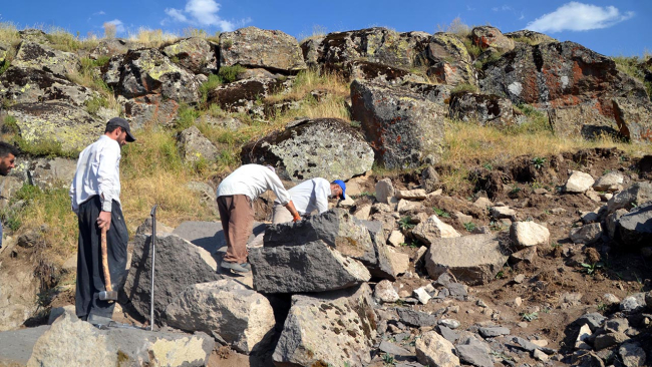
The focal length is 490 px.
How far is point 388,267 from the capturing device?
560 centimetres

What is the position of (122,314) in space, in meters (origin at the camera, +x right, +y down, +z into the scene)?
(-2.12, 1.37, 5.16)

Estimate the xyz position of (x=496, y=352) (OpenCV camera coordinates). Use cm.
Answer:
(148, 147, 428)

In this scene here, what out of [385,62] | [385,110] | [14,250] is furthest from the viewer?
[385,62]

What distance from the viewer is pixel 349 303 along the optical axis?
455 cm

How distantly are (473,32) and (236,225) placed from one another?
46.3 feet

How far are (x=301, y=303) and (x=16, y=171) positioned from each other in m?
7.23

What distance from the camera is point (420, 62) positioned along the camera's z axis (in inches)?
587

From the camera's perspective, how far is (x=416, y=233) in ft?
22.1

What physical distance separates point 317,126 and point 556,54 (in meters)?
7.57

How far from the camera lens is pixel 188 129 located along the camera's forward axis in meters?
10.7

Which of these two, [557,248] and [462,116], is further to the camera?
[462,116]

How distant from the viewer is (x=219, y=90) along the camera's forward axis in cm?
1258

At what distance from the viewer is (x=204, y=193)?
29.7 ft

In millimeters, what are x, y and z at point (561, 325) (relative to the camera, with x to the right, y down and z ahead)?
(2264, 1366, 4746)

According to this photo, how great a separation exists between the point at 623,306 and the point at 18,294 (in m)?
7.30

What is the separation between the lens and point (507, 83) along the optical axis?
13836mm

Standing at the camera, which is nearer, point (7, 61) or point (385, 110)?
point (385, 110)

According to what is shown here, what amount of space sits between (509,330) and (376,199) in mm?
4291

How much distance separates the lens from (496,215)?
7.48m

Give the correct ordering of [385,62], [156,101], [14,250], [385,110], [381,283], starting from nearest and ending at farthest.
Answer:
[381,283]
[14,250]
[385,110]
[156,101]
[385,62]

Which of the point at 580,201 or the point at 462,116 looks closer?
the point at 580,201

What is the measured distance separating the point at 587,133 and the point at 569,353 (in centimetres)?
844
